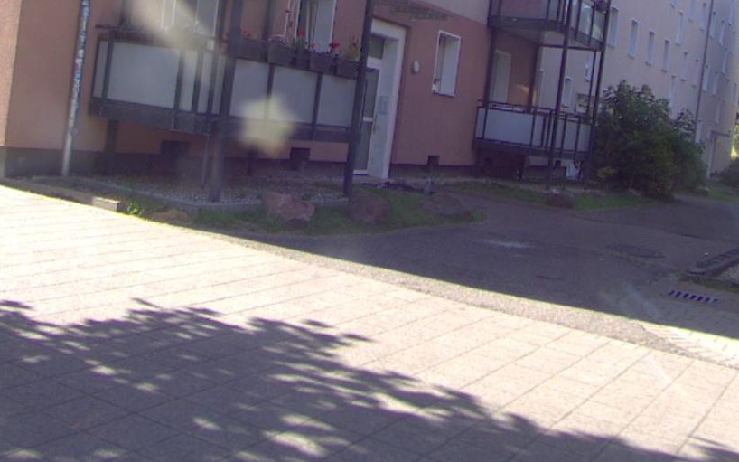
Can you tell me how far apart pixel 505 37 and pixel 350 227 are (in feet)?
41.3

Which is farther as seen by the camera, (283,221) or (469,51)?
(469,51)

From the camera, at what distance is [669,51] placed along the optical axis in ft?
128

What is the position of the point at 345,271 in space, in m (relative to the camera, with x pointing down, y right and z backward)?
(0.35, -0.22, -8.20)

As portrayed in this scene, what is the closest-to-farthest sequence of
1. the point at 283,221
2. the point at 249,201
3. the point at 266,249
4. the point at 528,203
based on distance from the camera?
the point at 266,249, the point at 283,221, the point at 249,201, the point at 528,203

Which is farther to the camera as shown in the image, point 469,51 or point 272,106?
point 469,51

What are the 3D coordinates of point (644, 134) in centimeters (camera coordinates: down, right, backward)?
(-258, 762, -2453)

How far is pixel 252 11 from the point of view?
44.2 feet

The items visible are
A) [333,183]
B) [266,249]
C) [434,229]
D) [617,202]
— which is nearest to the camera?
[266,249]

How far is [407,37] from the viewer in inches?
705

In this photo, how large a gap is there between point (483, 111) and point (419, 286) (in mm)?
13769

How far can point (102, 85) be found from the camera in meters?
11.0

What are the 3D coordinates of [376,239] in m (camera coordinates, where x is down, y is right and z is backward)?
(0.08, 0.08, -10.55)

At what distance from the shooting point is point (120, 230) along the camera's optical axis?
871cm

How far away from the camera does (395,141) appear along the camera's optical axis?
715 inches

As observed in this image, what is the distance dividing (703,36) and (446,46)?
1169 inches

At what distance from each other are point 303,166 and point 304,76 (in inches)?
151

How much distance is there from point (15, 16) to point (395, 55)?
911cm

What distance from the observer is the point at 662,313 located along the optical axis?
26.6 feet

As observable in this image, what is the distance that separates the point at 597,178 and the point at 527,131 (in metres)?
5.14

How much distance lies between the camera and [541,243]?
12.2 metres

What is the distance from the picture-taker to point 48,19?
33.7 feet

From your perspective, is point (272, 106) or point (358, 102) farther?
point (358, 102)
